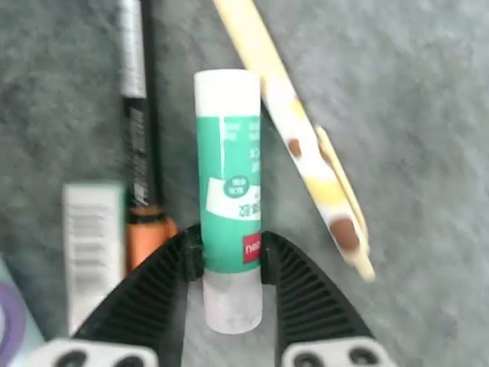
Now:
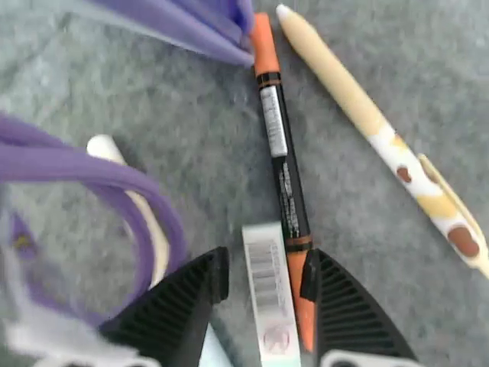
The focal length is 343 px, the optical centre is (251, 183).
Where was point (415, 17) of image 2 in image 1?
out of view
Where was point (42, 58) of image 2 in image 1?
out of view
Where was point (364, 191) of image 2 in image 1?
hidden
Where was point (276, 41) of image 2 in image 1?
out of view
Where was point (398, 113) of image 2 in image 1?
[307, 74]
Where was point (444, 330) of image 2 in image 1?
hidden
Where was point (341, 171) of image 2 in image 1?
hidden
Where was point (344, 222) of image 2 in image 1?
hidden
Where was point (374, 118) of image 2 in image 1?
[274, 72]
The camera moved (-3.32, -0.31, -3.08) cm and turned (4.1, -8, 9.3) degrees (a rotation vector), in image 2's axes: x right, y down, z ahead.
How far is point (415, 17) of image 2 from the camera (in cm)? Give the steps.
Match in image 1: out of view, so can't triangulate
Estimated depth ≈ 14.9 cm
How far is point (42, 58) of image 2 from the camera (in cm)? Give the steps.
Match in image 1: out of view, so can't triangulate
Estimated depth ≈ 15.1 cm
